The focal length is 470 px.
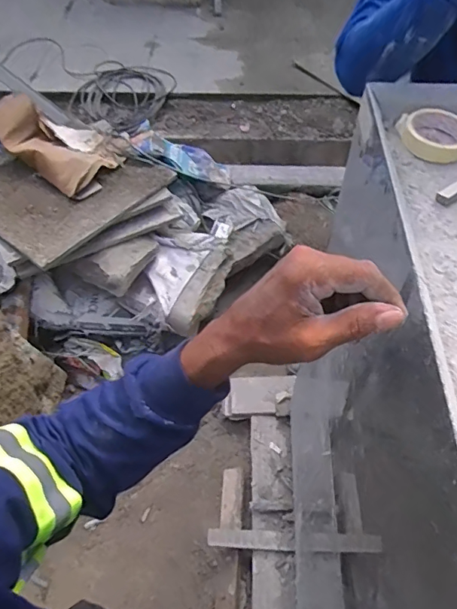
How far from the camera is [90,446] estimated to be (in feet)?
1.330

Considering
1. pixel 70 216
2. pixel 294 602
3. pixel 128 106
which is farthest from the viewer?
pixel 128 106

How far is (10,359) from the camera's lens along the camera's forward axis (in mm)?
1386

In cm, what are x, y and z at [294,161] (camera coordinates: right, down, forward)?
(34.4, -74.2, 244.7)

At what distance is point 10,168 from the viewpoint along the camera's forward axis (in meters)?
1.818

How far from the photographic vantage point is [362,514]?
1.280 meters

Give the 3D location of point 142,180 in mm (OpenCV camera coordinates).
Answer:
(-316, -456, 1747)

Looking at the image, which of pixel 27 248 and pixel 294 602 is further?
pixel 27 248

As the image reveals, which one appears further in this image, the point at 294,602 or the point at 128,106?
the point at 128,106

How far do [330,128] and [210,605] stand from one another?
2.157 m

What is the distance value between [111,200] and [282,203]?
31.15 inches

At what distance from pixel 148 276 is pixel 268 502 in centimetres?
86.0

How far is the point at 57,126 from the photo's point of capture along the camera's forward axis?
1.851 meters

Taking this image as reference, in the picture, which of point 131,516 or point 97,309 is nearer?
point 131,516

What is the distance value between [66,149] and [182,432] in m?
1.658

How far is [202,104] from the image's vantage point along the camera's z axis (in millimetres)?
2596

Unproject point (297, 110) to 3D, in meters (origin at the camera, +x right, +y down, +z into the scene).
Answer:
(0.369, -1.030, 2.520)

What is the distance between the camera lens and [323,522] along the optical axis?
1311mm

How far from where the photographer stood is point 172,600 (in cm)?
128.6

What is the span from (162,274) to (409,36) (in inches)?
46.77

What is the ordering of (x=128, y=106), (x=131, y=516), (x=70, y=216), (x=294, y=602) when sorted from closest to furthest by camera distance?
(x=294, y=602), (x=131, y=516), (x=70, y=216), (x=128, y=106)

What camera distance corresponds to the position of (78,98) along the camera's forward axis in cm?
254.6

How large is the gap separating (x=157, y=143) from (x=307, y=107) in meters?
0.967
